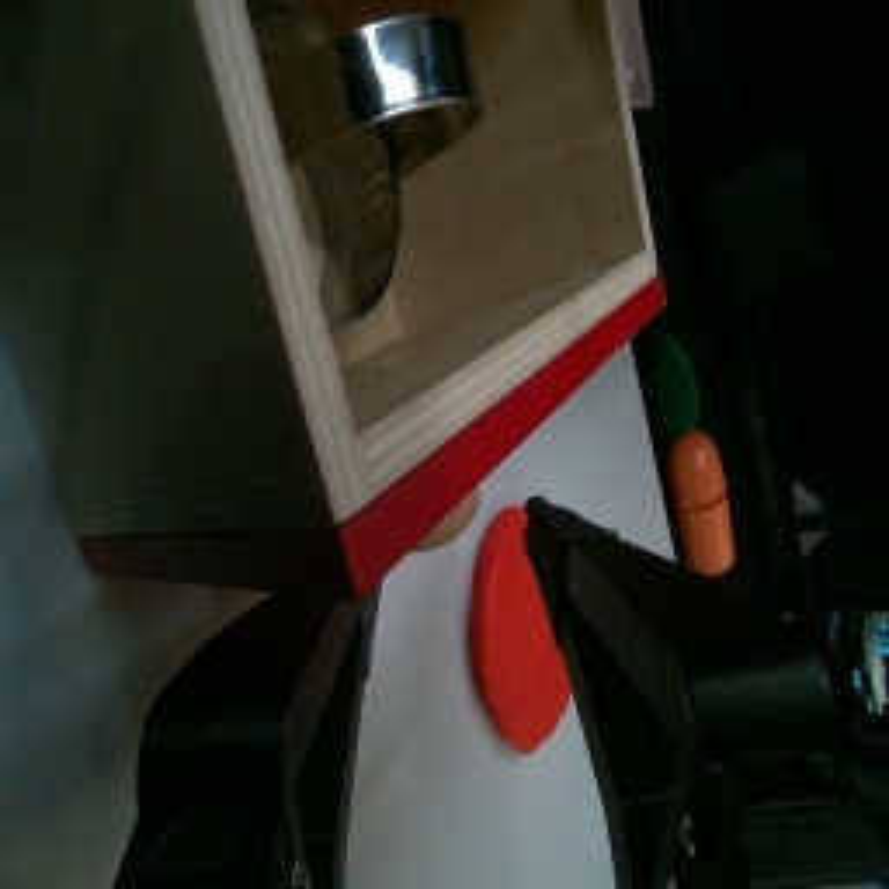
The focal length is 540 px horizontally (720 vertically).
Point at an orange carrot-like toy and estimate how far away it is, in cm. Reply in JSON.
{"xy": [703, 491], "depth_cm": 33.2}
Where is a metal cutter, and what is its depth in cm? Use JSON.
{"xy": [414, 67], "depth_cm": 9.6}
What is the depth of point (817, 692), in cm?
7.2
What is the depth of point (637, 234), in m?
0.113
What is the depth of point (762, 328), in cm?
58.5
